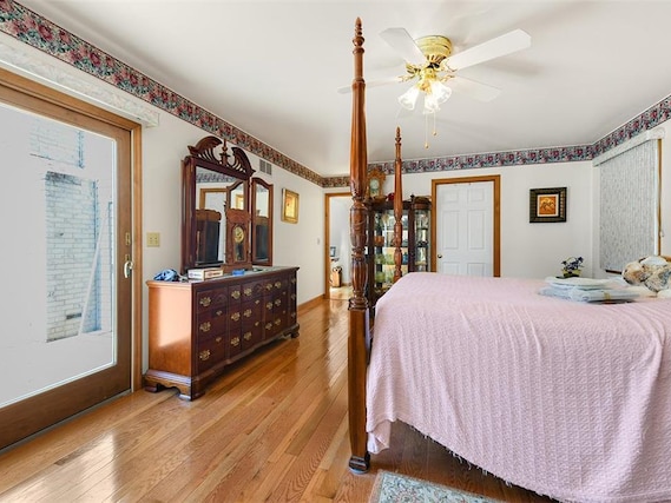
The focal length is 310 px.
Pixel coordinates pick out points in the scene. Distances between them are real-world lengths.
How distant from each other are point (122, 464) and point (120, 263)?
4.15ft

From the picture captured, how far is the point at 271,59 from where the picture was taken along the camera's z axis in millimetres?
2074

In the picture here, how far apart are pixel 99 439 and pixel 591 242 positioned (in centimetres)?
538

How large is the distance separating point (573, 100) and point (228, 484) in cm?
375

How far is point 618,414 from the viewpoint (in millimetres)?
1114

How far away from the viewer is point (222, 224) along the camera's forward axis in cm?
290

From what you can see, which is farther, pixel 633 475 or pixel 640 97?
pixel 640 97

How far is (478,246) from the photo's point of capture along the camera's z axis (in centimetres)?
452

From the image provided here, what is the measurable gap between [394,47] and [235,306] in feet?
7.15

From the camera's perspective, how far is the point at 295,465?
1511 millimetres

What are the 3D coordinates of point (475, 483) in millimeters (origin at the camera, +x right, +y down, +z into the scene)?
(636, 1052, 1401)

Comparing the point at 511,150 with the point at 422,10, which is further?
the point at 511,150

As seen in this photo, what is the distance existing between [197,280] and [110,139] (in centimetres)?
113

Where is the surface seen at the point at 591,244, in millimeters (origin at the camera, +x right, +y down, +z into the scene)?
(3399, -92, 4100)

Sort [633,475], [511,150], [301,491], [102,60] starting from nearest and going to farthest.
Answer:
[633,475] → [301,491] → [102,60] → [511,150]

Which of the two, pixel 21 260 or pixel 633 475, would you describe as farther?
pixel 21 260

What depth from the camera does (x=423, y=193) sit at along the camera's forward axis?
478 centimetres

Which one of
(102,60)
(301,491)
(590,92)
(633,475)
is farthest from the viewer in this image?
(590,92)

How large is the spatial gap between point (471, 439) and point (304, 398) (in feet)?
3.91

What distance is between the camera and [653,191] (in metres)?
2.84

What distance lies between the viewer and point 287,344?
3313mm

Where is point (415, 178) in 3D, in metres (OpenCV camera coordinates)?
(1.24, -1.13, 4.80)

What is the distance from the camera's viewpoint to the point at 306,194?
4.94 m
